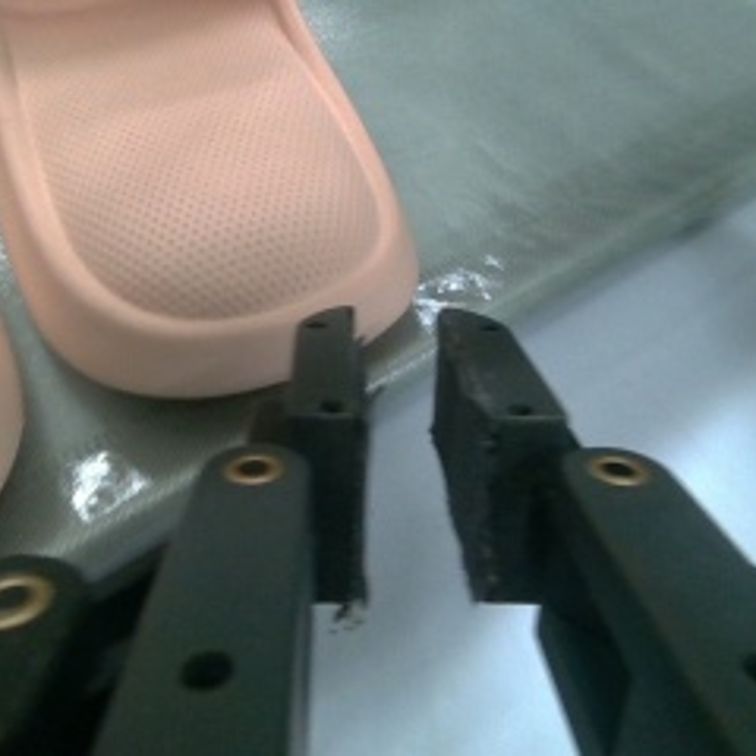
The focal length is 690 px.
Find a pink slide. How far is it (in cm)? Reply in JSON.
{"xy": [196, 206], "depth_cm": 14.2}
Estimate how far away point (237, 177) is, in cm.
14.8
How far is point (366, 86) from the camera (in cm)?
21.9
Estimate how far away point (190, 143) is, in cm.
15.3
